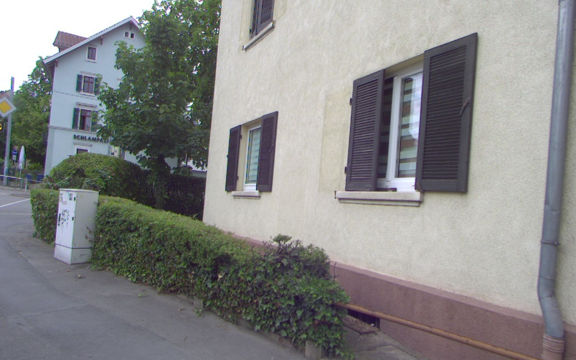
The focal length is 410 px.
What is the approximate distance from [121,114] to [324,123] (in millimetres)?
7803

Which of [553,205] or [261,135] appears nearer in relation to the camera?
[553,205]

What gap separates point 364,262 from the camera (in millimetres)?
4463

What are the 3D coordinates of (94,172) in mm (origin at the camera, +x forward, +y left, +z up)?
(9385, 4394, 162)

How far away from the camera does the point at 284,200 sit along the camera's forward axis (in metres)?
6.40

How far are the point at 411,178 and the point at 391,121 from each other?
0.90 metres

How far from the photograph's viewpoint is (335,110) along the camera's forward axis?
17.4ft

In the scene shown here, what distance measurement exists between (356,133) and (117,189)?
275 inches

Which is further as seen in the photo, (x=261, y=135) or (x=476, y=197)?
(x=261, y=135)

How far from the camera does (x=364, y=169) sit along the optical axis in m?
4.66

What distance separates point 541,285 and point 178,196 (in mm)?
11451

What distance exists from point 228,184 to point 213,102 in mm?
4407

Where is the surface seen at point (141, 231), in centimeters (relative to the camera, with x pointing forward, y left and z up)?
(537, 192, -65)

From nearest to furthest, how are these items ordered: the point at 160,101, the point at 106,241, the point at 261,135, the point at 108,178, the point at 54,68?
the point at 106,241
the point at 261,135
the point at 108,178
the point at 160,101
the point at 54,68

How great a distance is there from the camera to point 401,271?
3938 millimetres

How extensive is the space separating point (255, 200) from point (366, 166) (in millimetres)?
3144

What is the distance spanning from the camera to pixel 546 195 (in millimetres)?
2819

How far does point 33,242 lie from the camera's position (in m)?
7.43

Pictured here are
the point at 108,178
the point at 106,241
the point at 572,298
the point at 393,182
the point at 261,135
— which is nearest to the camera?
the point at 572,298

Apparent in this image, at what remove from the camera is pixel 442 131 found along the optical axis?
366 cm

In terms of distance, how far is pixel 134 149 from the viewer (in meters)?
11.1

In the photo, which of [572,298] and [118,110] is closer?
[572,298]

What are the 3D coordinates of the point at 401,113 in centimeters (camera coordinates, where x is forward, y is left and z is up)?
(445, -125, 70)
